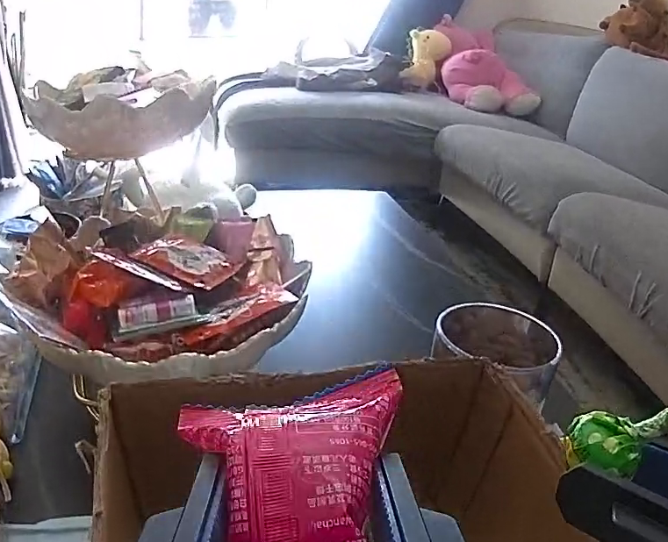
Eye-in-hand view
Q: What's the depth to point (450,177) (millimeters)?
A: 1844
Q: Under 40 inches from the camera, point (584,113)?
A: No.
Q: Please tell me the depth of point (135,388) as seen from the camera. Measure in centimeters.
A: 27.0
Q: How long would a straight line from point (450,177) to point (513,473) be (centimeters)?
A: 163.7
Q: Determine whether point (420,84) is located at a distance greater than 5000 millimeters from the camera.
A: No.
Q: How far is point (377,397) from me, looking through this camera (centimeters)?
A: 13.2
